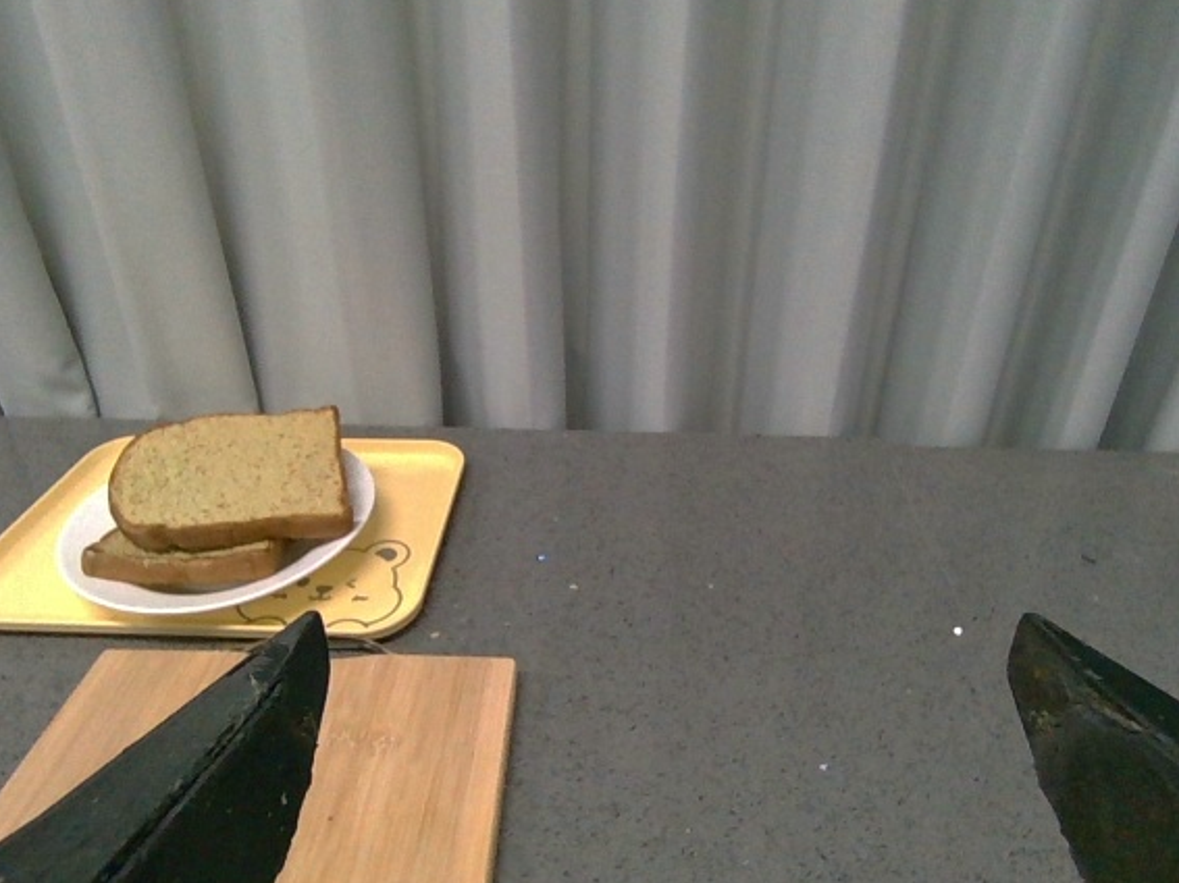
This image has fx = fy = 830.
The estimated length of the top slice at (215, 480) is 5.7 inches.
The bamboo cutting board at (400, 817) appears at a camera distance of 14.6 inches.
Relative to the camera, the top slice at (215, 480) sits at a depth of 20.4 inches.
